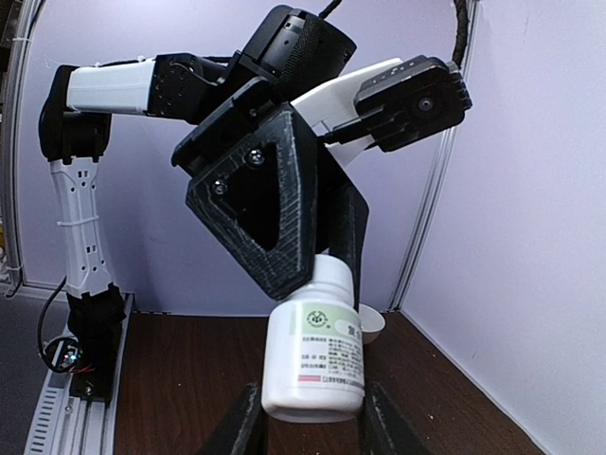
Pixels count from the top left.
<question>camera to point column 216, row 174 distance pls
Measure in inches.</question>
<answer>It's 5.4 in away.</answer>
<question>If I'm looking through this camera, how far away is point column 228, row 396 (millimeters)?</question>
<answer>The camera is 465 mm from point column 228, row 396.</answer>
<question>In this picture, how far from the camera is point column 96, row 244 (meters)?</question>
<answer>It's 0.390 m away.</answer>
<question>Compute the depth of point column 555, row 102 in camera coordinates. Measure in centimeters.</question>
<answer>Estimated at 51.4 cm.</answer>
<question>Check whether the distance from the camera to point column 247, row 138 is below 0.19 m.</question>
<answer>yes</answer>
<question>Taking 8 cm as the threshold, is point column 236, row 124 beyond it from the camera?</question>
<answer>yes</answer>
